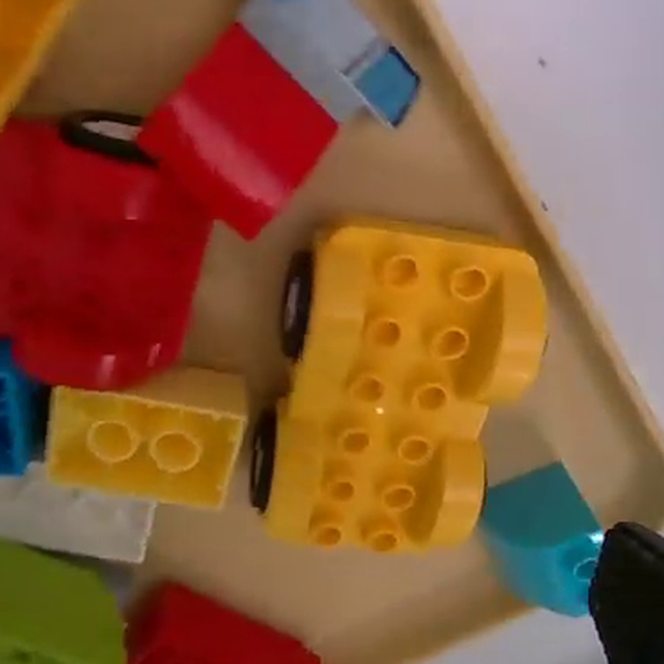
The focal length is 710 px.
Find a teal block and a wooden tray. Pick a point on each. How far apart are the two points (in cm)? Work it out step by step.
Teal block: at (540, 538), depth ~ 20.5 cm
Wooden tray: at (441, 144), depth ~ 17.6 cm
Gap in the image plane ~ 11.5 cm
Depth gap = 20.5 - 17.6 = 2.9 cm
Total distance = sqrt(gap in the image plane**2 + depth gap**2) = sqrt(11.5**2 + 2.9**2) = 11.9 cm
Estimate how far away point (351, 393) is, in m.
0.181
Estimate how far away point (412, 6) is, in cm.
16.3
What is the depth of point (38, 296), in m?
0.168
